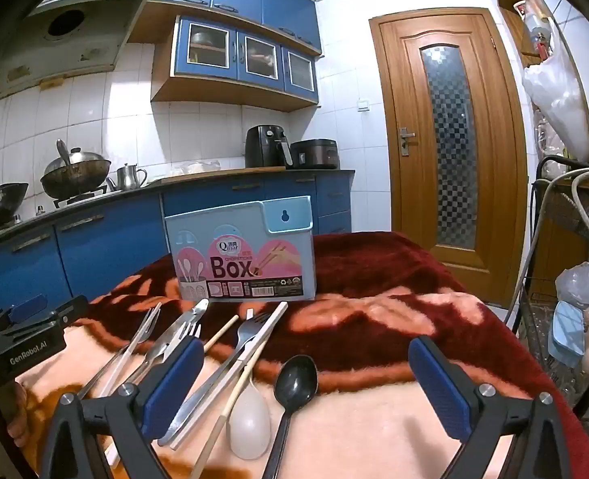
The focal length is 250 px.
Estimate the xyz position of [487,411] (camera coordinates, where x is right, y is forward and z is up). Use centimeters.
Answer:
(5.7, 4.3, -4.9)

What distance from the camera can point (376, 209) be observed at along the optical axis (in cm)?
156.7

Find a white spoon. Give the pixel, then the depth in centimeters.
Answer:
(249, 419), 12.2 centimeters

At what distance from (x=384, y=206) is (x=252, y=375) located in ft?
5.020

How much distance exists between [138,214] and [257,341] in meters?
0.698

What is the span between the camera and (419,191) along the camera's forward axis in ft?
4.438

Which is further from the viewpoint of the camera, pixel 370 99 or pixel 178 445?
pixel 370 99

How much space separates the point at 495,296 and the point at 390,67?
1577 mm

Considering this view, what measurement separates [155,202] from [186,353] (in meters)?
0.774

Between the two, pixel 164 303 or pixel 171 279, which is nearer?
pixel 164 303

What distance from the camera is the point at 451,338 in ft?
0.554

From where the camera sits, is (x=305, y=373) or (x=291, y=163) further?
(x=291, y=163)

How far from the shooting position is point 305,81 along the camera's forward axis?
1.492 metres

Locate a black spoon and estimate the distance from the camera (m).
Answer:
(294, 383), 0.135 m

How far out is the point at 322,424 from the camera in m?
0.115

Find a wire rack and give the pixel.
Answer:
(579,309)

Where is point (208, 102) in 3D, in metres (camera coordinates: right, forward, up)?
(-0.536, 1.311, 0.858)

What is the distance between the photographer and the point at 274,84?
1286mm

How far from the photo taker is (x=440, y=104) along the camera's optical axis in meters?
1.124

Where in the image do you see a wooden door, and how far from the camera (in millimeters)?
[445, 138], 1168 millimeters

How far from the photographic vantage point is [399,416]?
109 millimetres
